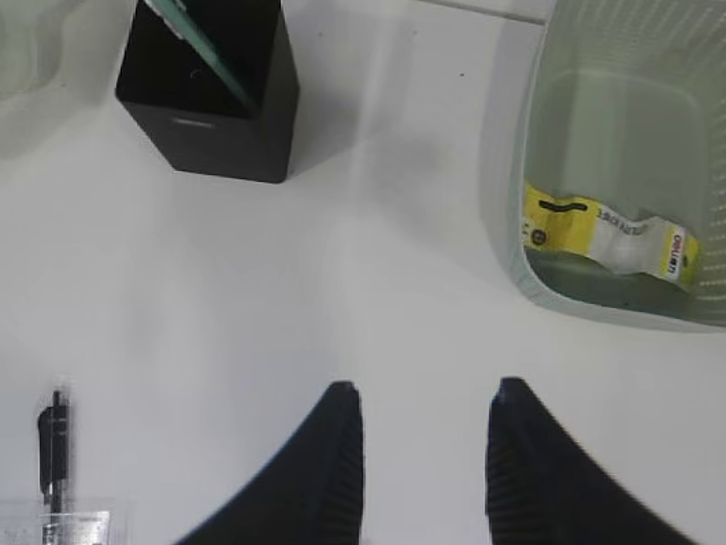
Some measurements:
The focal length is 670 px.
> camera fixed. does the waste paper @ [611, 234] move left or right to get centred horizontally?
Left.
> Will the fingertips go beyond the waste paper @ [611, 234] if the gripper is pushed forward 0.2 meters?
No.
